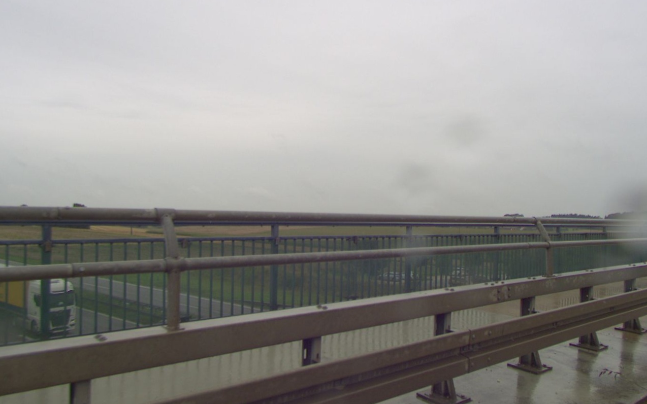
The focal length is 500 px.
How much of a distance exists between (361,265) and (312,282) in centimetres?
91

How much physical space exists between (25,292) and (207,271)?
1.71m

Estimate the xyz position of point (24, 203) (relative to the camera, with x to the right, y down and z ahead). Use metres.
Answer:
(-1.29, 0.01, 2.15)

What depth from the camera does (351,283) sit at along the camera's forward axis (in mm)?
6709

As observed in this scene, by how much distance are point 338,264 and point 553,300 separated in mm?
3927

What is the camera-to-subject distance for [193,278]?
5267 millimetres

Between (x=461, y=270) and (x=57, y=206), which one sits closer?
(x=57, y=206)

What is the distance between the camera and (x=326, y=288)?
21.1 feet

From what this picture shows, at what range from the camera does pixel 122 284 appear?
4797mm

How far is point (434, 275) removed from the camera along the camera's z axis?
312 inches

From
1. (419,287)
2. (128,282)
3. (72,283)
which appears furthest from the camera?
(419,287)

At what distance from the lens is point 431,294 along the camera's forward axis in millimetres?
7924

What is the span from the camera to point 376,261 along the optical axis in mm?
7061

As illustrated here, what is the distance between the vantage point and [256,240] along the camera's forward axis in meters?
5.79

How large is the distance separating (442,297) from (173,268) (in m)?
4.62

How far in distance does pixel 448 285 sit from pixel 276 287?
11.1ft

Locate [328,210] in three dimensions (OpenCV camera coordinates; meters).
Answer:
(0.03, 0.05, 3.32)

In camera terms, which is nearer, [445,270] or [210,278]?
[210,278]

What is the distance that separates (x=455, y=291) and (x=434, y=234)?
1079 mm

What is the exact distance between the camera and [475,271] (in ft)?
28.2

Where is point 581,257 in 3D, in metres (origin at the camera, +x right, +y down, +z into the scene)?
(5.83, 1.20, 11.47)

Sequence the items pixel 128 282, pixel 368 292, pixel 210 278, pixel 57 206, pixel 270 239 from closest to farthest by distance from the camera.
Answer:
1. pixel 57 206
2. pixel 128 282
3. pixel 210 278
4. pixel 270 239
5. pixel 368 292

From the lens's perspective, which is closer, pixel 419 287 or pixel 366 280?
pixel 366 280
